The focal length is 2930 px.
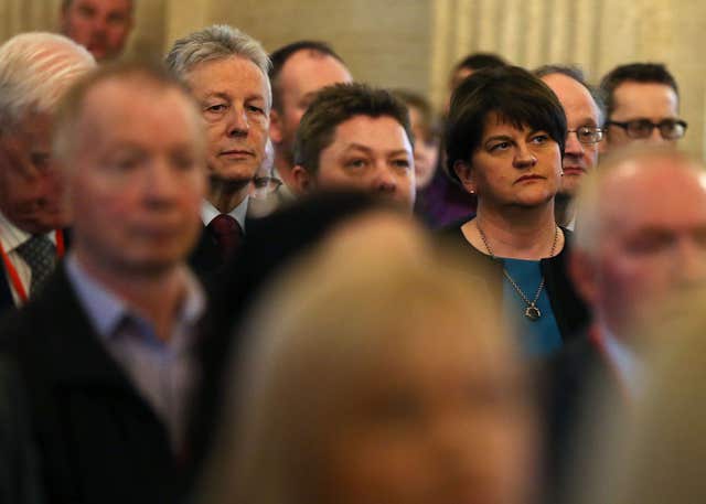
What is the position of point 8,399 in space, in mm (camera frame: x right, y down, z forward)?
(-498, 214, 4236)

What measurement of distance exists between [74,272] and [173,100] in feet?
1.05

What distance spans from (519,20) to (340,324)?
1305 cm

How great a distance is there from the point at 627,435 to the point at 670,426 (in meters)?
0.08

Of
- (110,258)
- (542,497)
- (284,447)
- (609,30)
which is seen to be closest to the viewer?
(284,447)

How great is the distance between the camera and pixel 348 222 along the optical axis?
3529 millimetres

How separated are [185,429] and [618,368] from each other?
893 mm

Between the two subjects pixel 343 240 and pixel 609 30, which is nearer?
pixel 343 240

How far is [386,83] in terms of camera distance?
55.1 ft

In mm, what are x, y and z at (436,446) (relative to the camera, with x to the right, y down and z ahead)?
(69, 162, 2443)

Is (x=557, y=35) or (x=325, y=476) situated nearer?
(x=325, y=476)

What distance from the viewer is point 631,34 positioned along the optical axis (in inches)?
594

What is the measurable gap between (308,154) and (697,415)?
5752 millimetres

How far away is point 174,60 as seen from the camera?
331 inches

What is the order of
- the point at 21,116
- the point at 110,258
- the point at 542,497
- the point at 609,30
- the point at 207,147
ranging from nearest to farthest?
the point at 542,497 < the point at 110,258 < the point at 21,116 < the point at 207,147 < the point at 609,30

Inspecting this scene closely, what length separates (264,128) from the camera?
26.6ft

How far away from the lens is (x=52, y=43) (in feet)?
21.5

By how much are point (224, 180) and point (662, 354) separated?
531 cm

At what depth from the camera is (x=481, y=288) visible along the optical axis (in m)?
7.35

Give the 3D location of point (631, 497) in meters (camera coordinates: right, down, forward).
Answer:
(0.24, 0.21, 2.53)

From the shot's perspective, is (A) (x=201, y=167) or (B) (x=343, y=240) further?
(A) (x=201, y=167)

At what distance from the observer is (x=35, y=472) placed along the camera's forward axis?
421 cm

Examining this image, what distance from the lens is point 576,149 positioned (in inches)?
384
